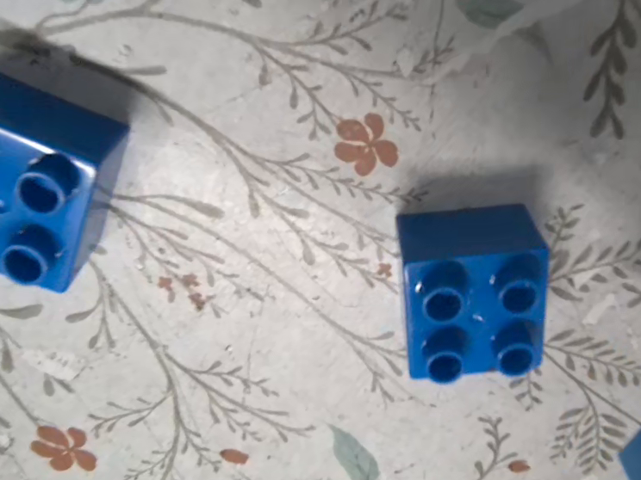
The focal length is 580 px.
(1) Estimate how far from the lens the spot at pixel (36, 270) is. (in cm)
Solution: Roughly 12.5 cm.
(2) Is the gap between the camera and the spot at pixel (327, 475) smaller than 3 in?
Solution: No
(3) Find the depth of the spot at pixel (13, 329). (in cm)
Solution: Looks like 15.9 cm.
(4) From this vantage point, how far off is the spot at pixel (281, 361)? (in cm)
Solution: Estimated at 16.1 cm.
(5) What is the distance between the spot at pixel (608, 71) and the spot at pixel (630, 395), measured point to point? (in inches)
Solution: approx 3.7 in
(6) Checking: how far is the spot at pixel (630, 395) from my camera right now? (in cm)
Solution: Maybe 16.3 cm.
